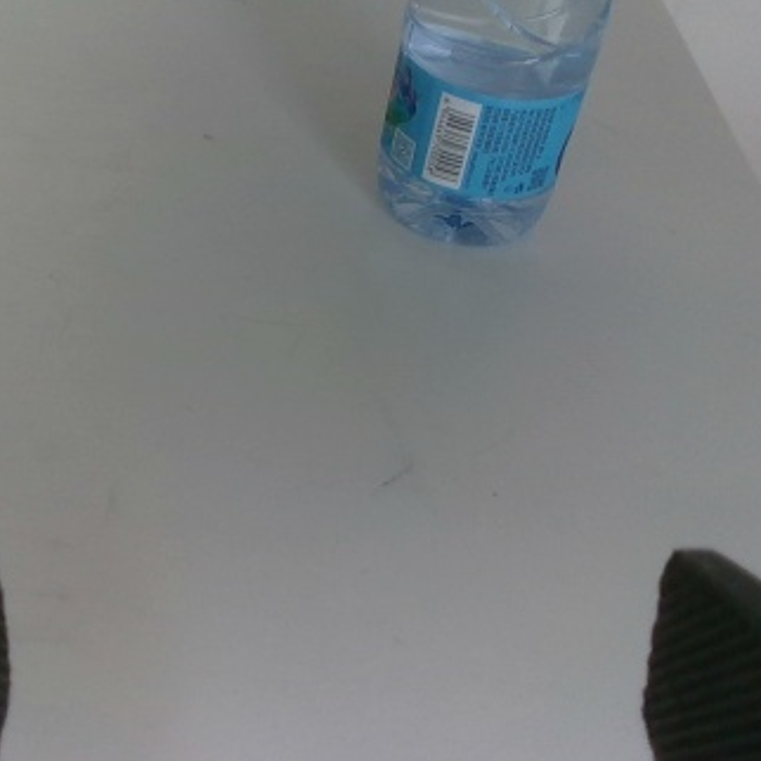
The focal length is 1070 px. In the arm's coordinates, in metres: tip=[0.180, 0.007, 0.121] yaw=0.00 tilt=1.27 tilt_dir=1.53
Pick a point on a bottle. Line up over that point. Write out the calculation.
Bottle: at (506, 15)
Spot straight below the gripper: below the image
Gap right in the image ≈ 0.068 m
Gap up in the image ≈ 0.253 m
Image right, in the arm's axes = (cos(yaw), sin(yaw)) = (cos(0.00), sin(0.00)) = (1.000, 0.000)
Image up, in the arm's axes = (-sin(yaw), cos(yaw)) = (0.000, 1.000)
Move = gap right × image right + gap up × image up = 0.068 × (1.000, 0.000) + 0.253 × (0.000, 1.000) = (0.068, 0.253) m
Goal = tip + move = (0.180, 0.007) + (0.068, 0.253) = (0.248, 0.260) m
Distance to move = √(0.068² + 0.253²) = 0.262 m
Lined up already (within 0.02 m)? 0.262 ≥ 0.02, so no
